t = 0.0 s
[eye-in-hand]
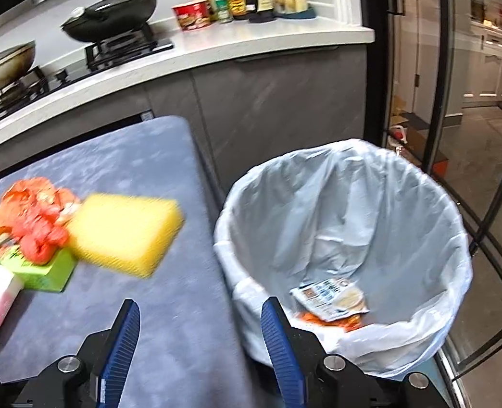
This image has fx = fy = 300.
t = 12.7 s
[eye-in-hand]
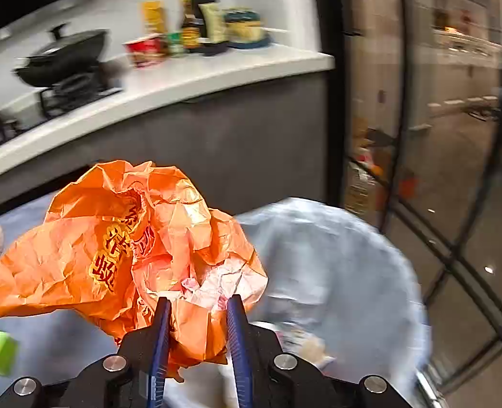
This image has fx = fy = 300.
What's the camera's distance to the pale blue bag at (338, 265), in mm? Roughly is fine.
approx. 336 millimeters
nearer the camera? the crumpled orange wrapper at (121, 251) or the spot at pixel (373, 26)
the crumpled orange wrapper at (121, 251)
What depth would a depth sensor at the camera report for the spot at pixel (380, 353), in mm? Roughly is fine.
approx. 262 millimeters
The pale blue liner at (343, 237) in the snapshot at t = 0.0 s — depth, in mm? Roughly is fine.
approx. 418 millimeters
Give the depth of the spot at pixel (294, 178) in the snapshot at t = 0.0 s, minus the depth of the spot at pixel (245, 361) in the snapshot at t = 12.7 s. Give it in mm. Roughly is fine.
287 millimeters
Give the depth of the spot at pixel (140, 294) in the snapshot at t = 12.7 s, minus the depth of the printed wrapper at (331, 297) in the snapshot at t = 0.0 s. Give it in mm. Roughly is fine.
-316 millimeters
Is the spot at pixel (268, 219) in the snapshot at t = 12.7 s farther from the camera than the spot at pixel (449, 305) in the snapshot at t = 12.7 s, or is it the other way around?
the spot at pixel (449, 305) in the snapshot at t = 12.7 s
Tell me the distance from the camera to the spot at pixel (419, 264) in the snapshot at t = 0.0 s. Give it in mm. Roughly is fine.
approx. 306 millimeters
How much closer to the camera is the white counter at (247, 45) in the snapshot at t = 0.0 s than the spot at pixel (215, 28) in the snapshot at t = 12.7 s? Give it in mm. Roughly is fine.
152 millimeters
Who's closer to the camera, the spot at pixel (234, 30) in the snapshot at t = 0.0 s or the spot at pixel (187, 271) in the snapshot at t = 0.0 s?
the spot at pixel (187, 271) in the snapshot at t = 0.0 s
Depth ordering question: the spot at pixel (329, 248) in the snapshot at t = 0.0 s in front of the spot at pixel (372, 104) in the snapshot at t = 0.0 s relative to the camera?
yep
